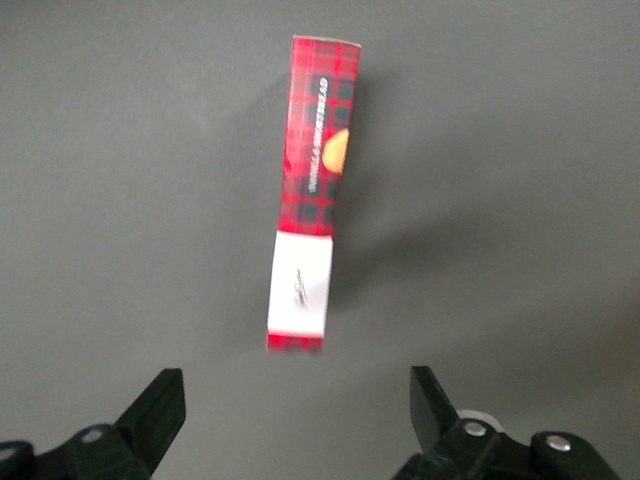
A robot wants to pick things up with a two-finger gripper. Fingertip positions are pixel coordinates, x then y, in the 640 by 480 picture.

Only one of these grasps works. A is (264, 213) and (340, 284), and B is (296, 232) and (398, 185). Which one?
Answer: A

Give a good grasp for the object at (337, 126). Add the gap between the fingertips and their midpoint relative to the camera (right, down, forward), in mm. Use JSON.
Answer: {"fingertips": [[267, 199], [347, 208]], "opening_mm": 59, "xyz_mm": [-11, -30, 284]}

